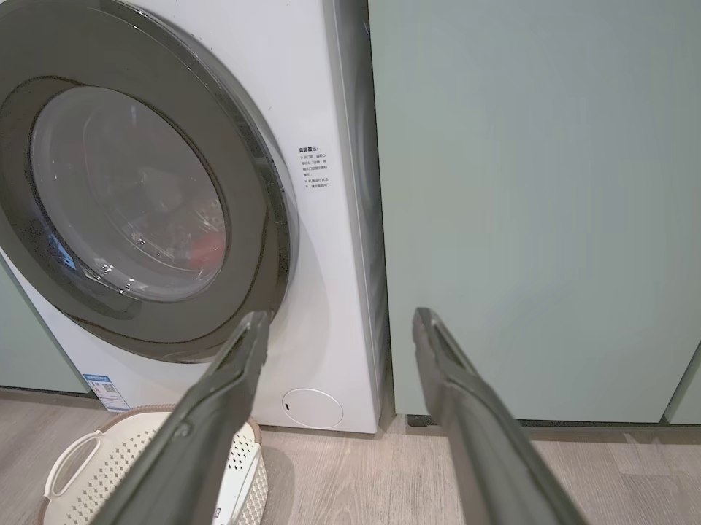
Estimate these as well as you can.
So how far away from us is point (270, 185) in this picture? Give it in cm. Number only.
40.3
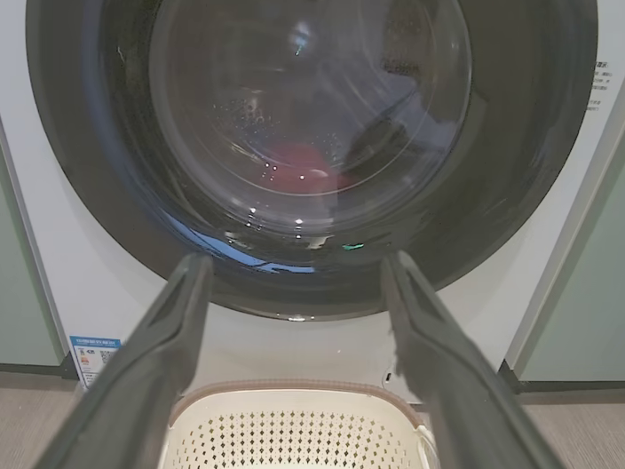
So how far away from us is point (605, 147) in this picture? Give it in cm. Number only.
44.8
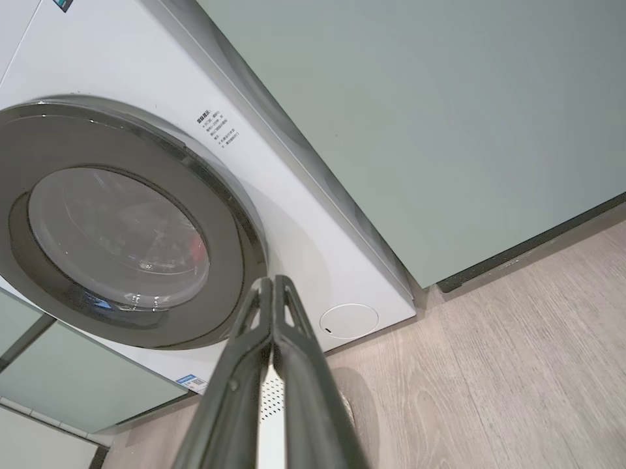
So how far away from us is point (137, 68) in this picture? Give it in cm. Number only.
32.5
